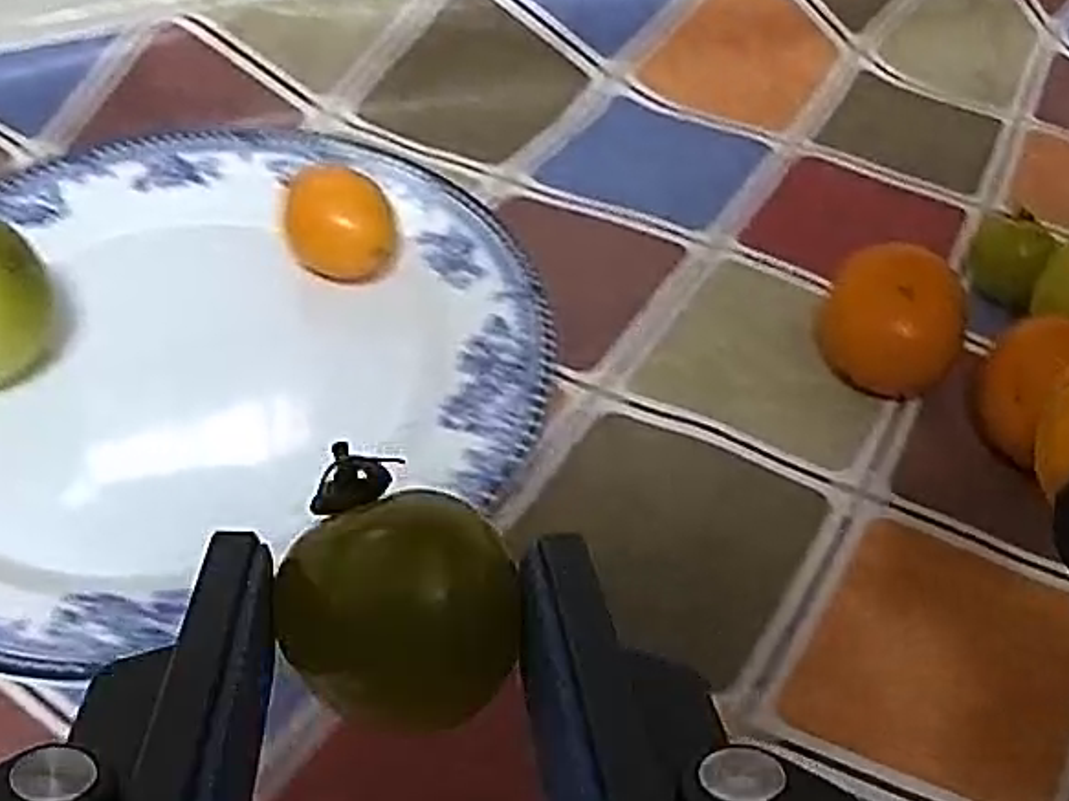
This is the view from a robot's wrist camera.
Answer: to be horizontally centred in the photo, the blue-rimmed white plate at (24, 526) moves right.
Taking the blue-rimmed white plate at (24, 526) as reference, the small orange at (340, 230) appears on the right side in the photo.
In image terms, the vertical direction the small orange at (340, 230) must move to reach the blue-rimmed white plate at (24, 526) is down.
